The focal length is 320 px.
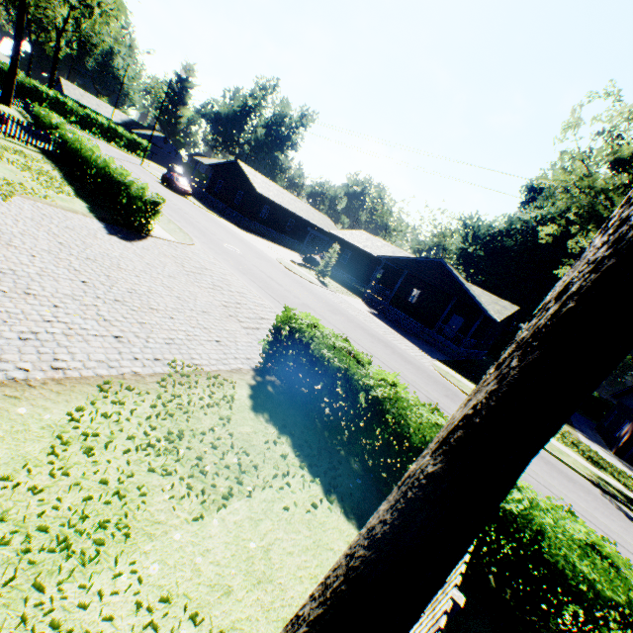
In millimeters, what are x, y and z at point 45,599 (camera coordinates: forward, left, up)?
(2730, 2342, -2445)

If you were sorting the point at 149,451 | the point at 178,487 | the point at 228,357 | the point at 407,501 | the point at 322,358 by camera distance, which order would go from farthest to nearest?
1. the point at 228,357
2. the point at 322,358
3. the point at 149,451
4. the point at 178,487
5. the point at 407,501

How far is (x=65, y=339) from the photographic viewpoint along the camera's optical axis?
5.73 meters

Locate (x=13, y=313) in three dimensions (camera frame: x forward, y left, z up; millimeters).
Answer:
(5680, 5440, 62)

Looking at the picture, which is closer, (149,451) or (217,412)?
(149,451)

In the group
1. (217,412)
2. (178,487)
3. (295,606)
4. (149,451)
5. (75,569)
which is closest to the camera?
(75,569)

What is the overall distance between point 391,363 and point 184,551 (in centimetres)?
1283

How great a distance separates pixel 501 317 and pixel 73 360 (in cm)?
3095

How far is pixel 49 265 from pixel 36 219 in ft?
11.7

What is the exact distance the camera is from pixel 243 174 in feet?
131

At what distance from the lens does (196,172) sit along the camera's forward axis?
249ft

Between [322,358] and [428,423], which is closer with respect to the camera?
[428,423]

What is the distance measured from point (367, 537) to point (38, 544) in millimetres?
3133

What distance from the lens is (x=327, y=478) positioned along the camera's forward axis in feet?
19.2

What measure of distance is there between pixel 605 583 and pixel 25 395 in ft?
27.3

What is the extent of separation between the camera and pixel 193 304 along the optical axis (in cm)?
1002

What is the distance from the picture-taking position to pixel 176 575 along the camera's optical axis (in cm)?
336

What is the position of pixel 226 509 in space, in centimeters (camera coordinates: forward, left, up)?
(430, 123, -263)

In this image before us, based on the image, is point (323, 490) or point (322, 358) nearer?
point (323, 490)

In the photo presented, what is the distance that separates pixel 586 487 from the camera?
13102mm

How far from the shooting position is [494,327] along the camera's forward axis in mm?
31656

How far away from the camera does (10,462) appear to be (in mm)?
3539

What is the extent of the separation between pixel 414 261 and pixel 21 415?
92.4 ft
